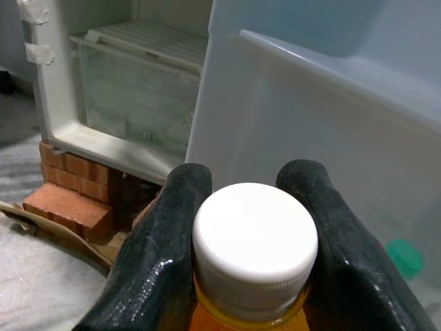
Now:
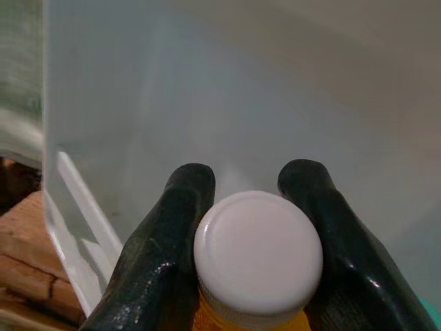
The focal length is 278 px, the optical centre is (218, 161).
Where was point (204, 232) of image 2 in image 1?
moved
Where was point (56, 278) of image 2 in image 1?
hidden
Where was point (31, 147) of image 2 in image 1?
[150, 168]
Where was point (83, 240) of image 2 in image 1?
hidden
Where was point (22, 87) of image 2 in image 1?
[142, 126]
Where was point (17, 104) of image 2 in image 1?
[138, 137]
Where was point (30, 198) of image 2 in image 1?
[151, 204]
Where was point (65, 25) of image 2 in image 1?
[204, 105]
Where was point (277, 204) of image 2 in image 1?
moved
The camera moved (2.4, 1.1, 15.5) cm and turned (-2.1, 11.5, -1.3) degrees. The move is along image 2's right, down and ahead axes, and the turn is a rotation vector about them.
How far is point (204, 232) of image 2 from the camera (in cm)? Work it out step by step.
In image 1: it moved, so can't triangulate
Estimated depth ≈ 6.3 cm
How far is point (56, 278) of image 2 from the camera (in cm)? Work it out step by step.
In image 1: hidden, so can't triangulate
Estimated depth ≈ 43.5 cm
